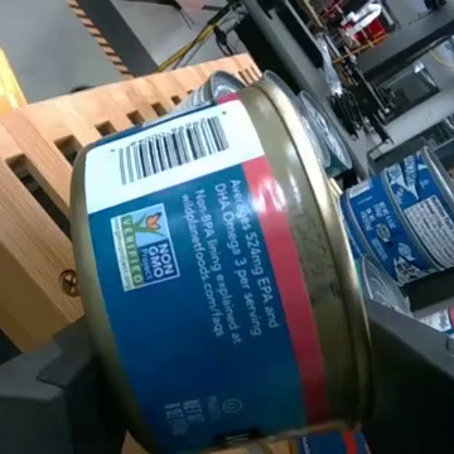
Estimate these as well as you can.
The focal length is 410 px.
Estimate how far from the lens the flat round tin @ (222, 266) is.
A. 5 inches
B. 3 inches
Answer:
B. 3 inches
Work out how much the end effector should move sideways and vertically to point at the flat round tin @ (222, 266).
A. left: 0 inches, then up: 1 inch
B. left: 0 inches, then down: 1 inch
Answer:
A. left: 0 inches, then up: 1 inch
